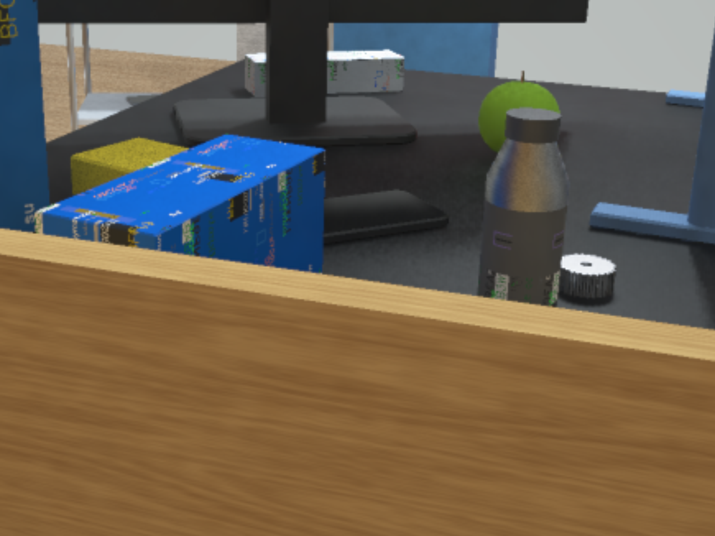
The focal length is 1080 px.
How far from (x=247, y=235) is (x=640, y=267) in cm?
31.4

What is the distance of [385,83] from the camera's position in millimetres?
1223

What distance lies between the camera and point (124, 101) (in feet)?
8.001

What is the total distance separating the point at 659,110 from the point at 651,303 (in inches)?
22.51

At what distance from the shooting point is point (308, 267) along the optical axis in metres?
0.599

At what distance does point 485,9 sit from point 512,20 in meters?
0.031

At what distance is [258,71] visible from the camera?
3.838 ft

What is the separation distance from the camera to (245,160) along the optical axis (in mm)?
564

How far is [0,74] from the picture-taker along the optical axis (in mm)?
696

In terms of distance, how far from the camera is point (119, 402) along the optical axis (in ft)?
1.081

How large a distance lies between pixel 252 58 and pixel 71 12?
25.5 cm

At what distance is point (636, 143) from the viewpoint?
1.041 meters

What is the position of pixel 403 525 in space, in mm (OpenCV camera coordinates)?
(13, 74, 315)

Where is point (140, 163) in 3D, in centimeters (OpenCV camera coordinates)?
(-15.7, -7.6, 78.2)

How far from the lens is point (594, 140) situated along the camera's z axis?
104.8cm

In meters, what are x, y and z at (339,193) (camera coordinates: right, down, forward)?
(-0.014, -0.059, 0.858)
